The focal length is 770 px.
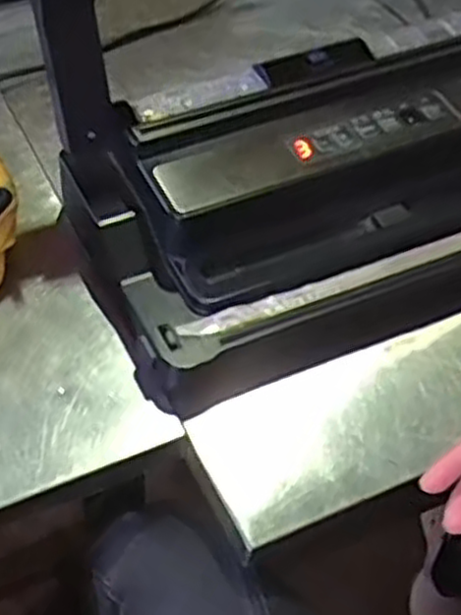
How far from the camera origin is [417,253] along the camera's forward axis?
0.57 metres

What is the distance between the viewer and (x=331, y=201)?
55.6 centimetres

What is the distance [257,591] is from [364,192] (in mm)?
278

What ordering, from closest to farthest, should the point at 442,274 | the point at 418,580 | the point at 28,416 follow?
the point at 28,416 < the point at 442,274 < the point at 418,580

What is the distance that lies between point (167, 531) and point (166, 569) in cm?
3.2

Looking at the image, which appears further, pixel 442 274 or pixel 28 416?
pixel 442 274

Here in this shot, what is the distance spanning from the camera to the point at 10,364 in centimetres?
51.2

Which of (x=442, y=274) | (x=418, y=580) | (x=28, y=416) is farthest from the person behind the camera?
(x=418, y=580)

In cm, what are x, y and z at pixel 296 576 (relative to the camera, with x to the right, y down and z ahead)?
(8.5, 34.1, 95.0)

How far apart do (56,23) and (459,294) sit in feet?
1.06

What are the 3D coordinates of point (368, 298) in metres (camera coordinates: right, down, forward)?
(0.091, -0.003, 0.540)

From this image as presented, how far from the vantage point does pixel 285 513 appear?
47.1cm

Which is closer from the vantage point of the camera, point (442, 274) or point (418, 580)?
point (442, 274)

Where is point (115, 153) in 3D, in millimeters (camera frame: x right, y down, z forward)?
(-79, -100, 543)

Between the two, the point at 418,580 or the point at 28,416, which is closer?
the point at 28,416

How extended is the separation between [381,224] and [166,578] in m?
0.28

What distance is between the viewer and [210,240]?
1.714 ft

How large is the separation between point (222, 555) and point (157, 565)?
1.72 inches

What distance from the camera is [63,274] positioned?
1.896 ft

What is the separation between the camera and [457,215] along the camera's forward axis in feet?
1.95

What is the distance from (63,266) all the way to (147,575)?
0.777 feet

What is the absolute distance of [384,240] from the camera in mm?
568

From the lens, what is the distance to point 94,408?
1.617 ft
